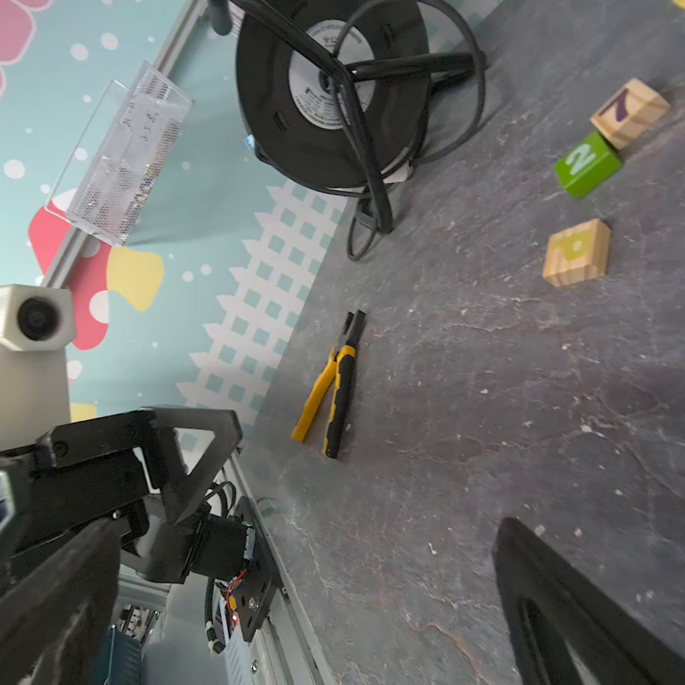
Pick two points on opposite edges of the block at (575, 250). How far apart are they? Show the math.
True size ≈ 3.2 cm
Opposite edges: (570, 228), (583, 281)
Size in the image = √((583 - 570)² + (281 - 228)²) = 55 px
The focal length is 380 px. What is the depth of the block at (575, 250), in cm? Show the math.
Depth = focal length · true size / size in the image = 380 · 3.2 / 55 = 22.1 cm
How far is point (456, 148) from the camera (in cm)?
44.8
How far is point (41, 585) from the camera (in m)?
0.073
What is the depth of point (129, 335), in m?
0.722
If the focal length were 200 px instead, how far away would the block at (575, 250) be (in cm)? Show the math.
Depth = focal length · true size / size in the image = 200 · 3.2 / 55 = 11.6 cm
